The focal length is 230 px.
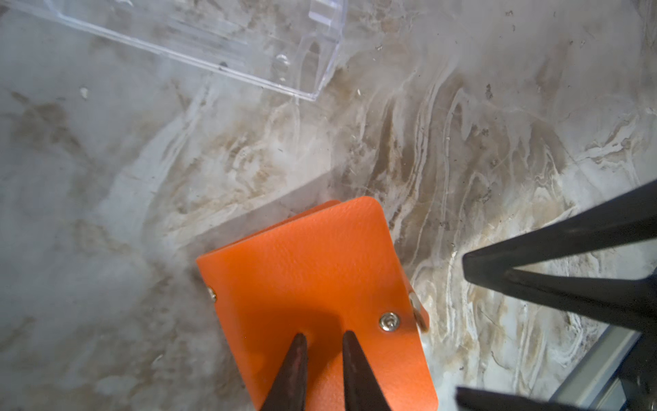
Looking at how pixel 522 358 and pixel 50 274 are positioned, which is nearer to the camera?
pixel 50 274

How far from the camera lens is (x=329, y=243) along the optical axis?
9.4cm

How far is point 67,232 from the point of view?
0.280 feet

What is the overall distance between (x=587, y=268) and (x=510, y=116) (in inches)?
5.17

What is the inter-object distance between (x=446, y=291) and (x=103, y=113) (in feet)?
0.604

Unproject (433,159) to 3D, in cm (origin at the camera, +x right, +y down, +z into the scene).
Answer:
(6.5, -3.2, 13.8)

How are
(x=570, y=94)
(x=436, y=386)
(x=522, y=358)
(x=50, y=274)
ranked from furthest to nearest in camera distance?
(x=570, y=94) → (x=522, y=358) → (x=436, y=386) → (x=50, y=274)

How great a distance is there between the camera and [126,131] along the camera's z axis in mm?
91

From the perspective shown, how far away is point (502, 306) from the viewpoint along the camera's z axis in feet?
0.503

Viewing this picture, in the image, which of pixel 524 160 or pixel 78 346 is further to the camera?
pixel 524 160

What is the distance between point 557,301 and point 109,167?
0.184 m

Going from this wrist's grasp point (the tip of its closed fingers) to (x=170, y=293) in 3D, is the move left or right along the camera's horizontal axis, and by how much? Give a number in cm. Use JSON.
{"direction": "left", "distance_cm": 6.3}

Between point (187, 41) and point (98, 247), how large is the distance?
0.281 ft

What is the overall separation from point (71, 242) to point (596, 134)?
34.2cm

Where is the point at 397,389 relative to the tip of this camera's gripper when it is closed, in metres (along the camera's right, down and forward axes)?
(0.033, 0.022, 0.010)

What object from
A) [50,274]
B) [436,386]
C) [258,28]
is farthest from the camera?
[436,386]

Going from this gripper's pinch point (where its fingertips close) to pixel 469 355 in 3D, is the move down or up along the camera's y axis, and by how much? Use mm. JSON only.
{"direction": "down", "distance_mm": 30}

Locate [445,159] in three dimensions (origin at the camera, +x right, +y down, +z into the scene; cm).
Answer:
(7.3, -3.3, 14.1)

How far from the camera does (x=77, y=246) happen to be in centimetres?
8.6

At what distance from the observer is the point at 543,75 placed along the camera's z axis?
17.1 centimetres

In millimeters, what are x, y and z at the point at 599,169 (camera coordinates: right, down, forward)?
(227, -37, 191)

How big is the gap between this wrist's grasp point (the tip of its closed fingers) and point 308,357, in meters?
0.007

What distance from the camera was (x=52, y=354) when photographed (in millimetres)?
83

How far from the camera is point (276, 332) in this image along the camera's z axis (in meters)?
0.092

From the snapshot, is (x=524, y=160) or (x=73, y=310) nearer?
(x=73, y=310)

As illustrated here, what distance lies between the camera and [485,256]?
0.096 metres

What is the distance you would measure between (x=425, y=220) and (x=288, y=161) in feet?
0.277
